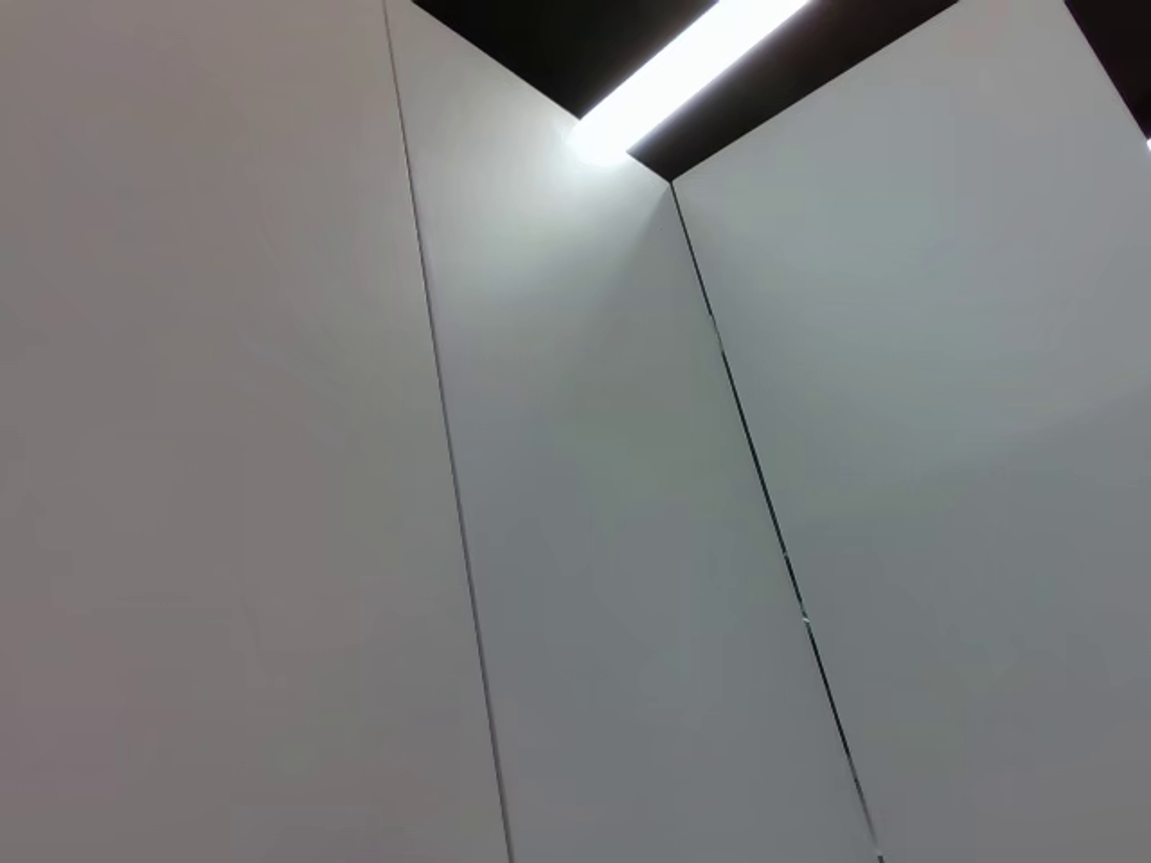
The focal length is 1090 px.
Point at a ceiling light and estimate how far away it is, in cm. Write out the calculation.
Location: (732, 26)
Edges: (668, 46), (702, 87)
Size in pixels = √((702 - 668)² + (87 - 46)²) = 53 px
Real size ≈ 14.8 cm
Distance = focal length · real size / size in pixels = 1090 · 14.8 / 53 = 304.4 cm
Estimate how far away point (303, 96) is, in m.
0.74
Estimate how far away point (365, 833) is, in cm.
50.0
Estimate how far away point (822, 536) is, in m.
0.96
